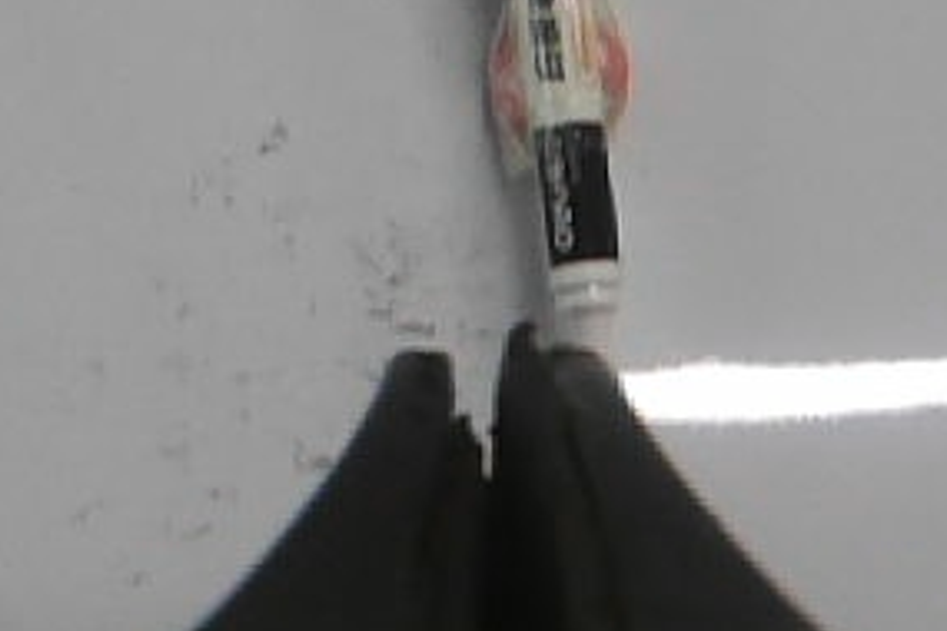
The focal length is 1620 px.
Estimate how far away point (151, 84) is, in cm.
35.3
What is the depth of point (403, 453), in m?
0.099
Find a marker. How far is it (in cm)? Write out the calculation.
Position in the image: (556, 61)
Endpoints: (491, 53), (627, 47)
Size in the image = √((627 - 491)² + (53 - 47)²) = 136 px
Real size ≈ 2.9 cm
Depth = focal length × real size / size in the image = 1620 × 2.9 / 136 = 34.5 cm
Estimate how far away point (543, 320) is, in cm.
34.1
